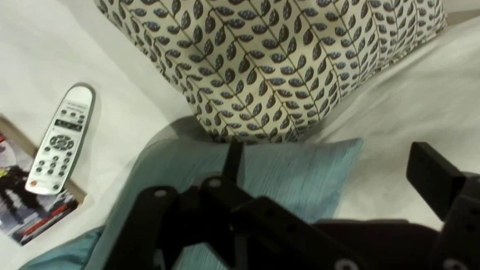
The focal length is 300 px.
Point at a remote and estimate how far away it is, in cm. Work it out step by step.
Pixel: (62, 139)
Opposite edges: (40, 195), (88, 85)
Size in pixels = √((88 - 40)² + (195 - 85)²) = 120 px
Physical size ≈ 17.7 cm
Distance from the camera = focal length × physical size / size in pixels = 300 × 17.7 / 120 = 44.2 cm
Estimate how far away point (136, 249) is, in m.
0.08
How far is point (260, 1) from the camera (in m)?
0.37
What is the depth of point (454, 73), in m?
0.46
